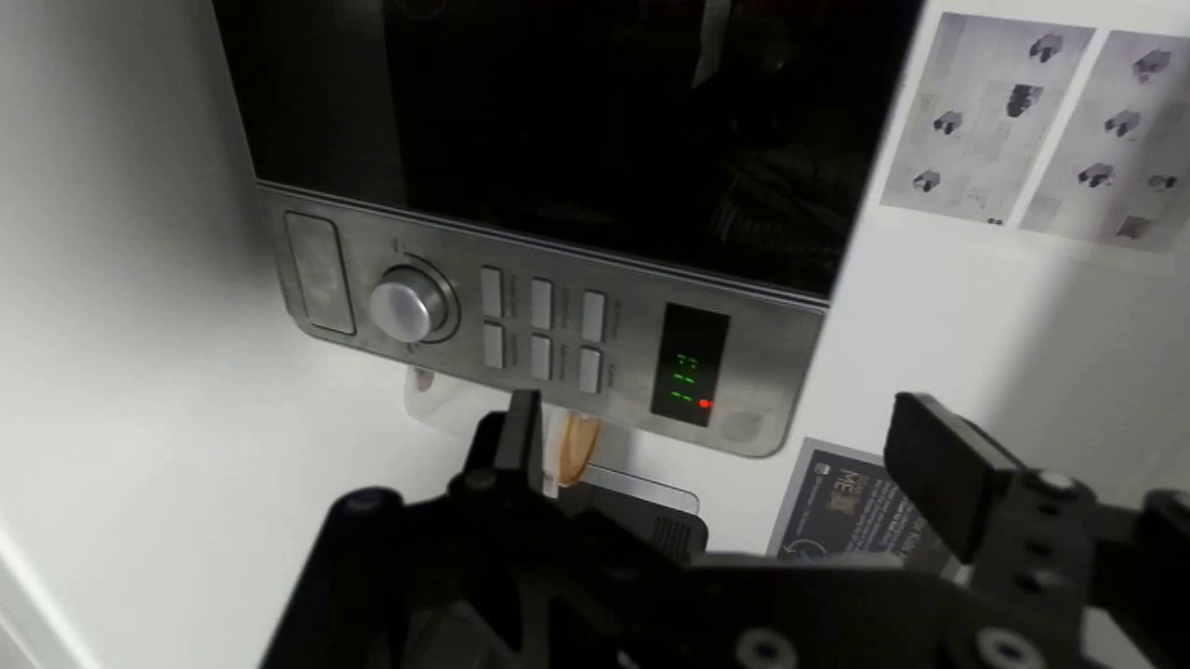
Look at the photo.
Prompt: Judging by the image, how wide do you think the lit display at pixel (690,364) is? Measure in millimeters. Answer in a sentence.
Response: Edge to edge, the lit display at pixel (690,364) spans 23 millimeters.

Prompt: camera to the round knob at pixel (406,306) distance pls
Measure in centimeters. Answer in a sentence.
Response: The camera is separated from the round knob at pixel (406,306) by 28.3 centimeters.

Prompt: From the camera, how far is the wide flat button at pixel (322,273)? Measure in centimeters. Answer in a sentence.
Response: From the lens, the wide flat button at pixel (322,273) is about 30.5 centimeters away.

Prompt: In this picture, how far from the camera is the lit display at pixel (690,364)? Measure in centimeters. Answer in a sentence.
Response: The camera is separated from the lit display at pixel (690,364) by 26.0 centimeters.

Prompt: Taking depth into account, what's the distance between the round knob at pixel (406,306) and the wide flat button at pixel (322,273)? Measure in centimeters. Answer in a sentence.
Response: The vector from the round knob at pixel (406,306) to the wide flat button at pixel (322,273) has a length of 5.1 centimeters.

